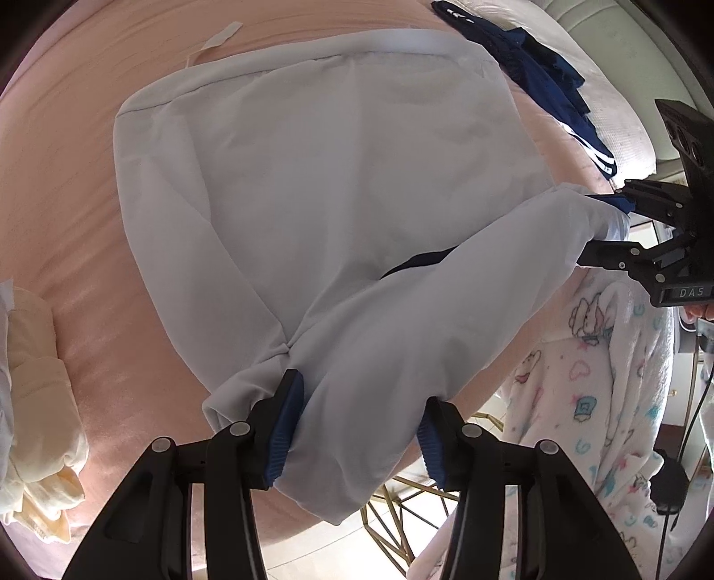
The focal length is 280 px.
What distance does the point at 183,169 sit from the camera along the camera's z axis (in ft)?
0.479

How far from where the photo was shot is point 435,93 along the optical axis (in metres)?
0.204

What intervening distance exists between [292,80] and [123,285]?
20.5 centimetres

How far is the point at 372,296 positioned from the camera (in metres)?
0.135

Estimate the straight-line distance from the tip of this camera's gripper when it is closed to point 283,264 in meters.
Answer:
0.073

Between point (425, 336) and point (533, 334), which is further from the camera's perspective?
point (533, 334)

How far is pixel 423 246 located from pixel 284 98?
0.522 feet

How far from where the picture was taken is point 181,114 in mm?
151

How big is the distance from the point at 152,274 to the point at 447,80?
1.052 feet

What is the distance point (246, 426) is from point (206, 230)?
11.6 cm

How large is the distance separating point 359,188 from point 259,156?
0.072 metres

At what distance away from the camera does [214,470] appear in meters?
0.058

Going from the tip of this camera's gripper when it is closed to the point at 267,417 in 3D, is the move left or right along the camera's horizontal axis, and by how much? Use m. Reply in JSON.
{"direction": "left", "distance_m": 0.029}

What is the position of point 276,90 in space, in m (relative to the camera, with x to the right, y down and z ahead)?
(-0.062, -0.172, 0.164)

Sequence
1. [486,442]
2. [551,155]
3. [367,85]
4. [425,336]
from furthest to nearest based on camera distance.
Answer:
[551,155]
[367,85]
[425,336]
[486,442]

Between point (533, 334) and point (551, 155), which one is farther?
point (551, 155)

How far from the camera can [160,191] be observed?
5.56 inches

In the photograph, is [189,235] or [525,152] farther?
[525,152]

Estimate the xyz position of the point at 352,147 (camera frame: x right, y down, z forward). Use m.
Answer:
(-0.001, -0.111, 0.170)

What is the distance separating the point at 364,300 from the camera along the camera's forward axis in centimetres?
13.5

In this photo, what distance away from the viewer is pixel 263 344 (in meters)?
0.139

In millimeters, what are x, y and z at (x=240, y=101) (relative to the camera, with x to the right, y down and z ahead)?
(-88, -158, 156)

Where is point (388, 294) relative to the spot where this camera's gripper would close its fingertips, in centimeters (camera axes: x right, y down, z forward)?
(1.7, -4.0, 0.4)

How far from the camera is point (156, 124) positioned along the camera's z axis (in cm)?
14.7

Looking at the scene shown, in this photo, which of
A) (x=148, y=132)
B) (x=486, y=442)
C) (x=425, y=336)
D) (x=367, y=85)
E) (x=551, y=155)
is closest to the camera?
(x=486, y=442)

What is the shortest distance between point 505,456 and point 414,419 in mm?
44

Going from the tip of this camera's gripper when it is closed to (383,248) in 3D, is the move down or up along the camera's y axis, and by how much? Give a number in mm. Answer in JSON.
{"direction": "up", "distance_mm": 69}
